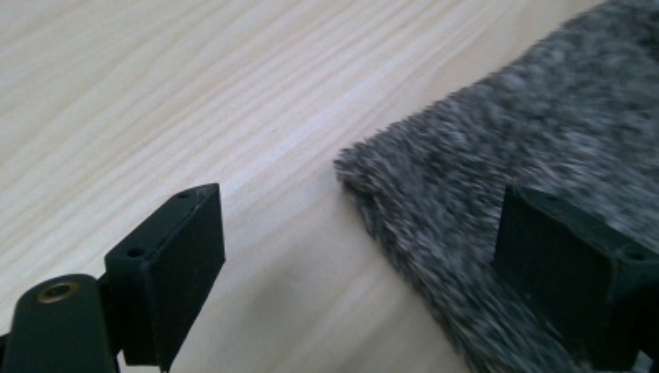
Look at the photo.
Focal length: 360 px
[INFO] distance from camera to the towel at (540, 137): 13.2 cm.
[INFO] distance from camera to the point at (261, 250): 12.6 cm.
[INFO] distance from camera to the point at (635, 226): 11.0 cm.
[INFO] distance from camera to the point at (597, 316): 6.5 cm.
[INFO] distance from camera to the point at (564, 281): 7.3 cm.
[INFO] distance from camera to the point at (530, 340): 9.3 cm.
